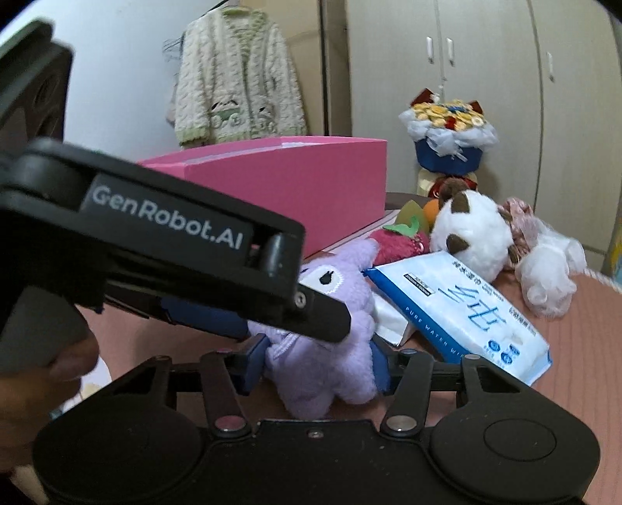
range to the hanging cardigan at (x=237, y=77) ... 0.901 m.
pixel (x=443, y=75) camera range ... 0.732 m.
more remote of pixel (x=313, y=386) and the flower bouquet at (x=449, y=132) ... The flower bouquet at (x=449, y=132).
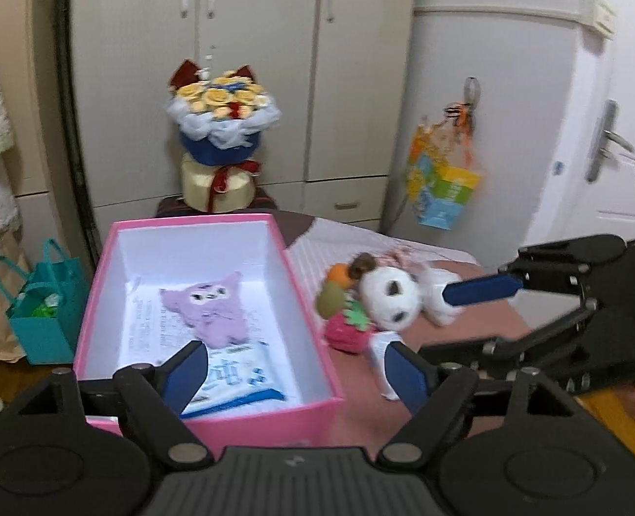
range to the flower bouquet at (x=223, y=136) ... 0.745 m.
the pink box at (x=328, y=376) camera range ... 0.274 m.
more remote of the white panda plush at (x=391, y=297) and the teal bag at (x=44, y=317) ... The teal bag.
